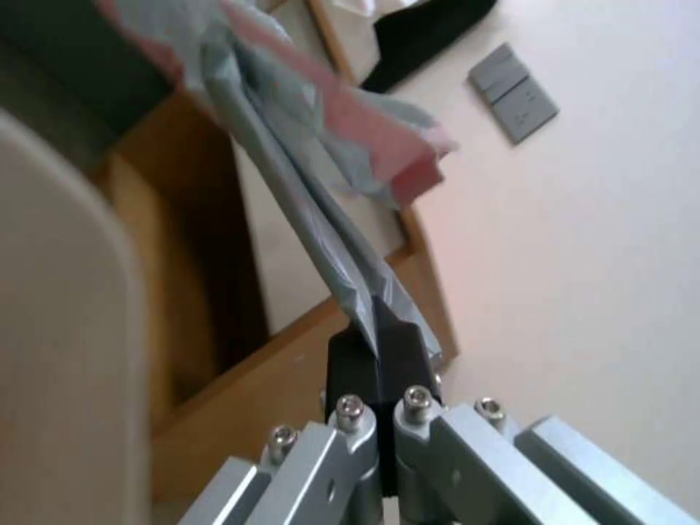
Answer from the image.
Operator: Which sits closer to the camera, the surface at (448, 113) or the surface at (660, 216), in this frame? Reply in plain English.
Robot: The surface at (660, 216), I think.
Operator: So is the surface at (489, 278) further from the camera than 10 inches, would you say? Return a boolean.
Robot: True
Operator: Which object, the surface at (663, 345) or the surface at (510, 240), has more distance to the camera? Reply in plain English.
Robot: The farther one is the surface at (510, 240).
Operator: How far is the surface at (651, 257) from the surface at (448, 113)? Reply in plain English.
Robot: The distance is about 15.7 inches.
